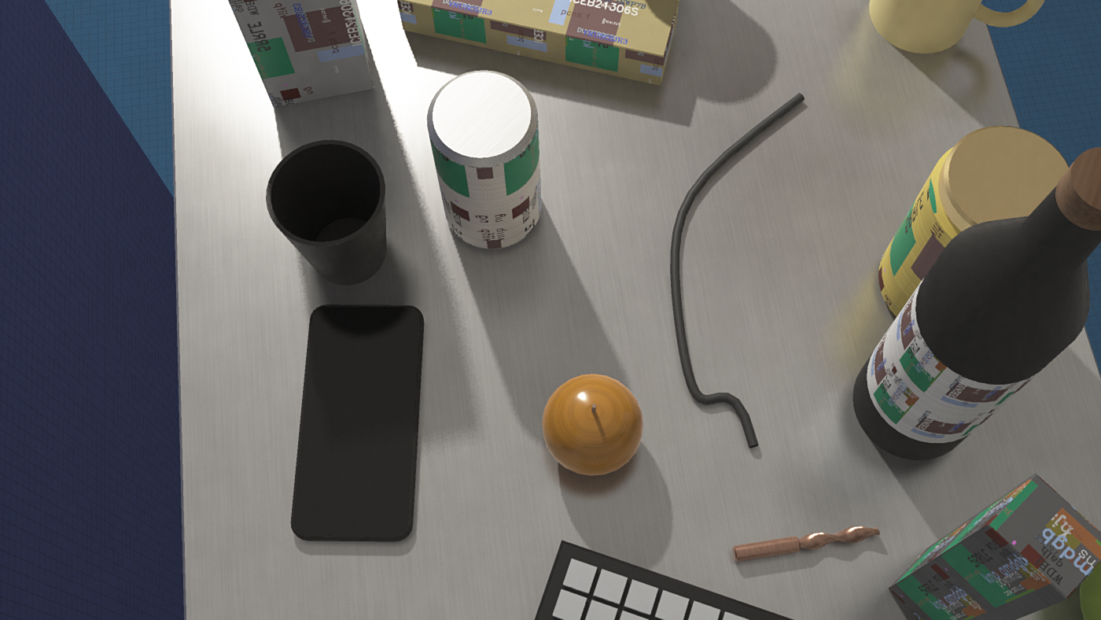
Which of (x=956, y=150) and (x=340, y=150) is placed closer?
(x=956, y=150)

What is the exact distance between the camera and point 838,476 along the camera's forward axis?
75.7 cm

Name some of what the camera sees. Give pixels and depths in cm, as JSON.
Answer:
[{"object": "bottle", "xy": [984, 321], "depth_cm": 58.0}]

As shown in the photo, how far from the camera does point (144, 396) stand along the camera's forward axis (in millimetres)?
1236

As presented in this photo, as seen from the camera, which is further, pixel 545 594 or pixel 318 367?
pixel 318 367

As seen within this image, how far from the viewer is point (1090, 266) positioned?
161.9cm

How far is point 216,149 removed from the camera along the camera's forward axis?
33.43 inches

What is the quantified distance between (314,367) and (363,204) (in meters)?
0.112

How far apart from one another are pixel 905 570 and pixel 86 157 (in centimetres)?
83.6

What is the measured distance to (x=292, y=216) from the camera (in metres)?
0.775

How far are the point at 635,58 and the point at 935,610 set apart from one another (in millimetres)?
408

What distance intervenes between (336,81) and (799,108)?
0.325 metres

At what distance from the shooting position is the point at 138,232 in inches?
50.91

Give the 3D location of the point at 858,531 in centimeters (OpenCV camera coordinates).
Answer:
(18.7, 13.4, 73.7)

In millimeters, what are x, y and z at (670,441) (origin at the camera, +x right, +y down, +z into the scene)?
(76, 83, 767)

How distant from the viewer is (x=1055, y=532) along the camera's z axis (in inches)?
21.96

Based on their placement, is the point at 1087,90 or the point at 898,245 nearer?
the point at 898,245

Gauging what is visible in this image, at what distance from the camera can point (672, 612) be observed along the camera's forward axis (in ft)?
2.332
